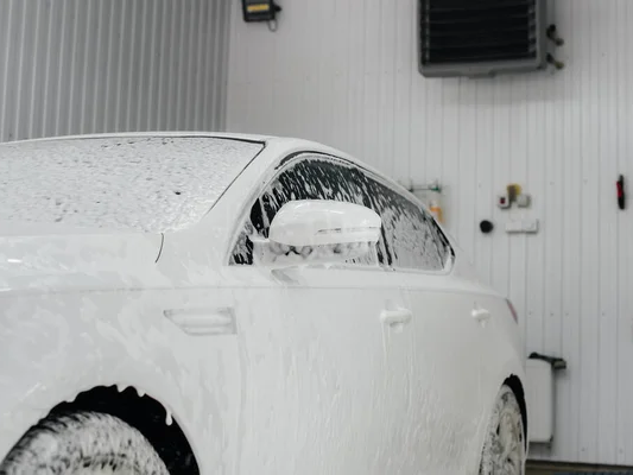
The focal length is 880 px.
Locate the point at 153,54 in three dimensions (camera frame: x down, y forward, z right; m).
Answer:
(-1.22, 5.85, -1.08)

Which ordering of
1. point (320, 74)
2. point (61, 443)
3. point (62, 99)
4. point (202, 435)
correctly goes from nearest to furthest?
point (61, 443), point (202, 435), point (62, 99), point (320, 74)

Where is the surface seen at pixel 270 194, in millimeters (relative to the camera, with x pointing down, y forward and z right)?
(-98, 1990, -105)

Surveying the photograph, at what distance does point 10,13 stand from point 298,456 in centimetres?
358

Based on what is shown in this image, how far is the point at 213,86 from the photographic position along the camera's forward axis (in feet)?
21.4

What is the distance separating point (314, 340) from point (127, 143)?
0.75m

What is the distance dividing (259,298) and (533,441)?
4.34 metres

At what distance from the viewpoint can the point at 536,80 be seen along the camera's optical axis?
5992 mm

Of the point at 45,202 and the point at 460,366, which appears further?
the point at 460,366

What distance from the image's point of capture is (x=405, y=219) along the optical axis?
9.32 ft

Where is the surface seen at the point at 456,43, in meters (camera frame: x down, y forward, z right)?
(-1.27, 5.76, 0.92)

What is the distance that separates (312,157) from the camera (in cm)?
234

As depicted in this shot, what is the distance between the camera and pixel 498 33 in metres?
5.67

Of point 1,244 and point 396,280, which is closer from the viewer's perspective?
point 1,244

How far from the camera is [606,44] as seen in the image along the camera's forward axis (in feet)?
19.3

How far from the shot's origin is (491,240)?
596cm

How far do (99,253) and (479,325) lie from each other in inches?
69.9

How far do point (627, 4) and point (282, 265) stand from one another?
4.93m

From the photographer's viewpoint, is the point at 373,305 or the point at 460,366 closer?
the point at 373,305

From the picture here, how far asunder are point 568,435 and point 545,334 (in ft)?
2.15

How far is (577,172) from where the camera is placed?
19.1ft

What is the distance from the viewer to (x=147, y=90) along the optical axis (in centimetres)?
577

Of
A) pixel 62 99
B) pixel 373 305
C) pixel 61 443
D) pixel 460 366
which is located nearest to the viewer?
pixel 61 443
